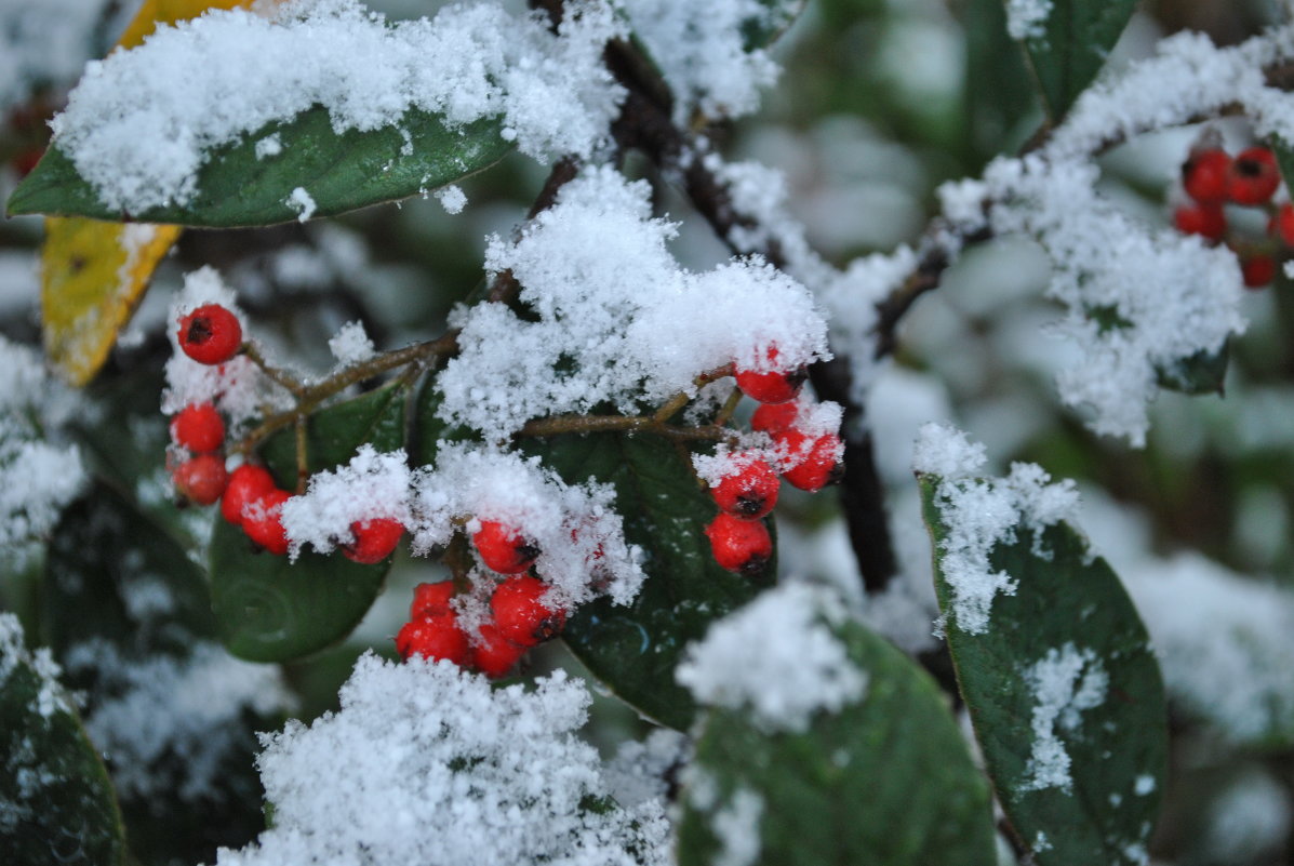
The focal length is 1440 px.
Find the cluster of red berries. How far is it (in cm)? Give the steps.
Pixel: (247, 480)
Endpoints: (178, 333), (365, 563)
Size in the image = √((365 - 178)² + (563 - 333)²) = 296 px
Real size ≈ 3.0 cm
Depth = focal length · real size / size in the image = 1440 · 3.0 / 296 = 14.6 cm
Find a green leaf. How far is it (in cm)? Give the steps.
Pixel: (291, 169)
Endpoints: (8, 208), (509, 145)
Size in the image = √((509 - 8)² + (208 - 145)²) = 505 px
Real size ≈ 4.6 cm
Depth = focal length · real size / size in the image = 1440 · 4.6 / 505 = 13.1 cm
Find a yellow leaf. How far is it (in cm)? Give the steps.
Pixel: (93, 287)
Endpoints: (57, 371), (122, 224)
Size in the image = √((122 - 57)² + (371 - 224)²) = 161 px
Real size ≈ 1.9 cm
Depth = focal length · real size / size in the image = 1440 · 1.9 / 161 = 17.0 cm
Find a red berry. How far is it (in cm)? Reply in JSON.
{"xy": [434, 640], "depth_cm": 13.6}
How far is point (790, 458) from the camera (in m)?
0.131
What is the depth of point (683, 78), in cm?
15.6
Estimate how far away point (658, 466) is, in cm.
14.0
